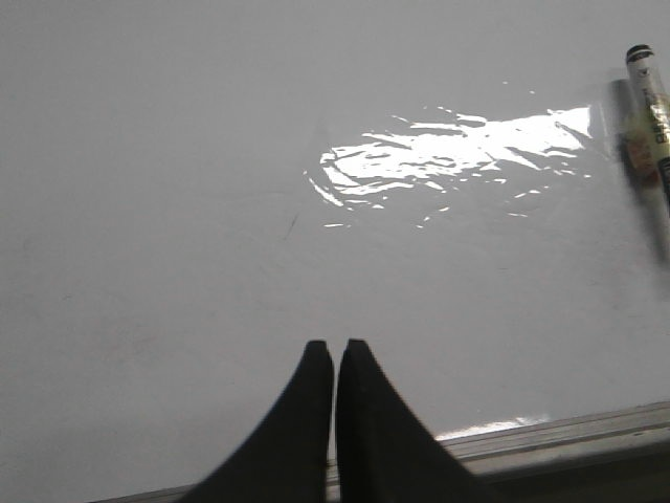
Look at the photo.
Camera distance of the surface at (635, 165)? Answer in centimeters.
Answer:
About 30.8 cm
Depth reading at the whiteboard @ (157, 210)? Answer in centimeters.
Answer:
About 29.7 cm
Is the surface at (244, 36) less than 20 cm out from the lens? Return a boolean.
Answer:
False
